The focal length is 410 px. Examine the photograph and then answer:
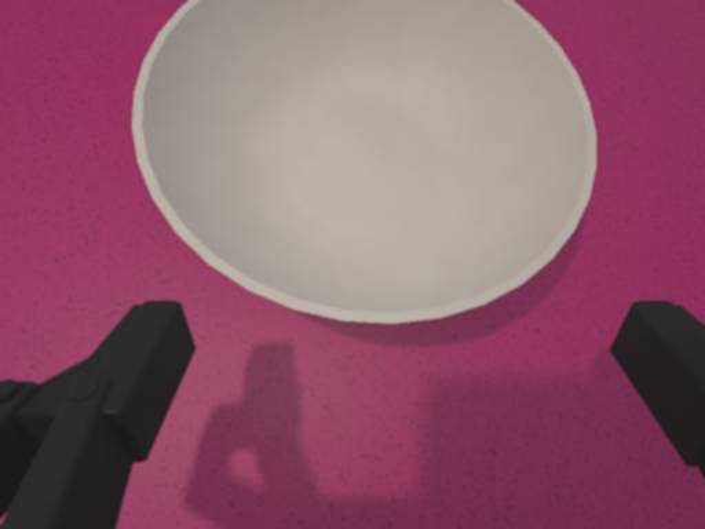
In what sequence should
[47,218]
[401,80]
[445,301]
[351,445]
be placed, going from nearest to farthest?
1. [445,301]
2. [351,445]
3. [47,218]
4. [401,80]

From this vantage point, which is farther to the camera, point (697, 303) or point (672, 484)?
point (697, 303)

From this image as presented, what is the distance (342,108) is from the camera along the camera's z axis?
19.2cm

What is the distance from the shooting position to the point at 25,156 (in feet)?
0.570

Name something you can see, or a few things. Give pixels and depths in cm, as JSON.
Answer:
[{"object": "bowl", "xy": [365, 149], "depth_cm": 18.4}]

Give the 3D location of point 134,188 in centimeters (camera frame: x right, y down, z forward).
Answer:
(-9.2, -3.2, 17.3)

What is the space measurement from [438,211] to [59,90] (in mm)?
180

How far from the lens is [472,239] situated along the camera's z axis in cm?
15.9

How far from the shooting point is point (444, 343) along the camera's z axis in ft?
0.523

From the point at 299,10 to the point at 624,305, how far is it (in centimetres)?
18.7

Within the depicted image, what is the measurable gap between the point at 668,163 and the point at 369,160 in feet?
0.485

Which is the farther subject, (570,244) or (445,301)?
(570,244)

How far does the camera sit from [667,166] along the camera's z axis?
0.200 meters

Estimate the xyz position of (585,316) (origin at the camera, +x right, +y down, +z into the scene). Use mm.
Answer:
(95, 21, 168)

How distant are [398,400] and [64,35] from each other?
0.229m

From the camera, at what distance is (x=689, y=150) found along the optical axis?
0.671ft

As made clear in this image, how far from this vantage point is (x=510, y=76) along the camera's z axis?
17.5 cm

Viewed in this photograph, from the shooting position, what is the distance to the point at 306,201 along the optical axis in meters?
0.172
